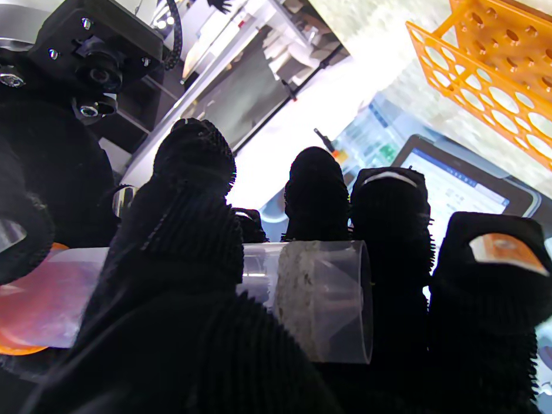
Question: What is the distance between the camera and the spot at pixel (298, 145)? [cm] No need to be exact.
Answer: 125 centimetres.

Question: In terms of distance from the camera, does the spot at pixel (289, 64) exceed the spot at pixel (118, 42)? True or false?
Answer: True.

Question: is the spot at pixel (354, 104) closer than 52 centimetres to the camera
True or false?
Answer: False.

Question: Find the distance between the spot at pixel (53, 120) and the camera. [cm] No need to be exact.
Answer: 17 centimetres.

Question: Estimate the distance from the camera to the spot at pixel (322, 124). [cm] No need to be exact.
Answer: 121 centimetres.

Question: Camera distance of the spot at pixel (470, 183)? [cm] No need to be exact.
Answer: 72 centimetres.

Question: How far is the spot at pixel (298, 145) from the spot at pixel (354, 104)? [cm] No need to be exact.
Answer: 27 centimetres.

